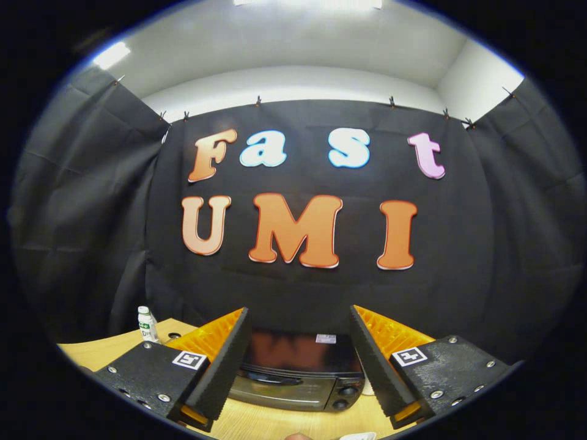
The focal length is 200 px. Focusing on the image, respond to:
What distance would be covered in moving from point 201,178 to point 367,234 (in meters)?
0.783

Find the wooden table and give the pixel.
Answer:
[101, 354]

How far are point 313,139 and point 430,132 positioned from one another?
630 mm

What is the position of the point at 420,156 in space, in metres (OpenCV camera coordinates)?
(0.576, -0.339, 0.736)

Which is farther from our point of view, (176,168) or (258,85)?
(258,85)

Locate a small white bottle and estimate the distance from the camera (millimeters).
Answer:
(146, 324), 359 millimeters

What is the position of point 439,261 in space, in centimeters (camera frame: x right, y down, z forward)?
(58.2, 18.4, 62.5)

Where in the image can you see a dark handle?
(273, 379)

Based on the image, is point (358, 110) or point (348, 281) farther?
point (358, 110)

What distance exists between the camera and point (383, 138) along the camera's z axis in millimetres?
776

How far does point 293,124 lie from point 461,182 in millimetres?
864

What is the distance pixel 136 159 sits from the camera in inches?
30.97

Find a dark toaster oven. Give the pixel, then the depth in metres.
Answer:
[297,373], 0.358 metres

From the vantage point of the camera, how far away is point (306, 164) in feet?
2.591

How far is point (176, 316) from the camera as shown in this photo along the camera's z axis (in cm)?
74.7

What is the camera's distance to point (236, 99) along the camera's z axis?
1.161 m

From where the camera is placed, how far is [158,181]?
88.3 cm

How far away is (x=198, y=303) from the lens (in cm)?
74.9

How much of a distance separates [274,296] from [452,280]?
0.734 metres

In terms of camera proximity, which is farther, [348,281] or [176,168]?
[176,168]

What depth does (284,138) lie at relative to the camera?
839mm
